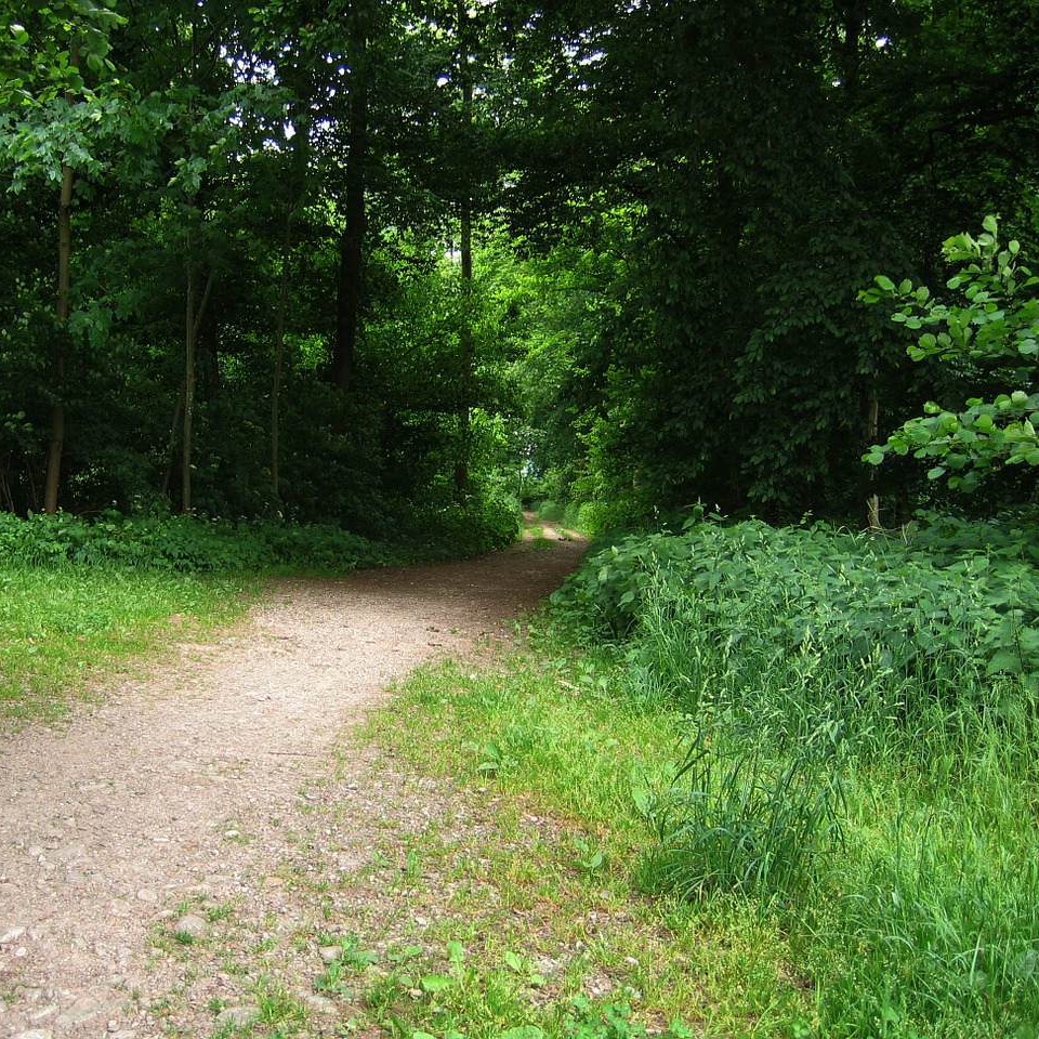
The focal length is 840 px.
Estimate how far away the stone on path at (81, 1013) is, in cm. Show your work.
Endpoints: (56, 1024), (101, 1003)
Real size ≈ 15.0 cm
Size in pixels = √((101 - 56)² + (1024 - 1003)²) = 50 px
Depth = focal length × real size / size in pixels = 840 × 15.0 / 50 = 252.0 cm
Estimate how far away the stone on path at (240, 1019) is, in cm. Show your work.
Endpoints: (216, 1018), (257, 1018)
Real size ≈ 12.5 cm
Size in pixels = 257 - 216 = 41 px
Depth = focal length × real size / size in pixels = 840 × 12.5 / 41 = 256.1 cm
